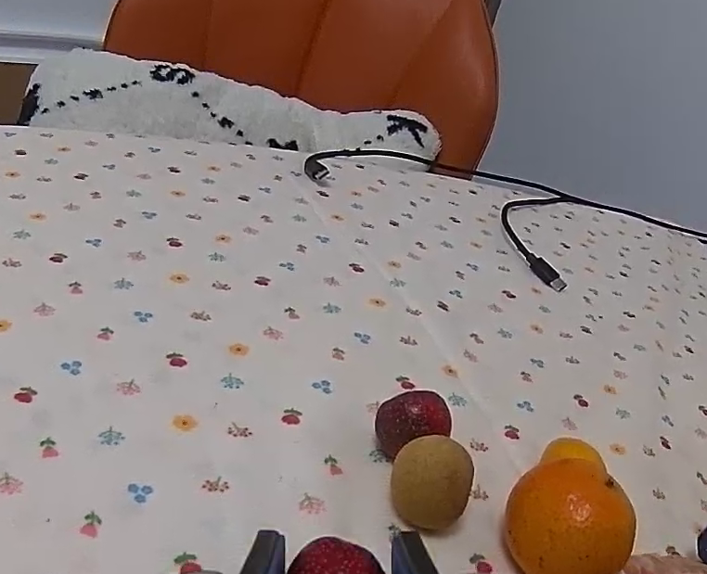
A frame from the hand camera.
**Question:** Can you tell how far pixel (313, 376) is from the camera? In cm, please.
**Answer:** 25.3 cm

**Question:** Tell me the distance from the camera to pixel (567, 146). In cm, please.
**Answer:** 147.4 cm

**Question:** Find the distance between pixel (622, 46) and the camera. In cm, please.
**Answer:** 133.1 cm

**Question:** What depth does the camera see pixel (273, 373) at? In cm, please.
**Answer:** 24.9 cm

**Question:** Say how far pixel (176, 28) is from pixel (244, 227). In cm, please.
**Answer:** 54.8 cm

**Question:** Find the difference in distance from the camera, pixel (244, 227) versus pixel (67, 245). In cm, please.
**Answer:** 5.9 cm

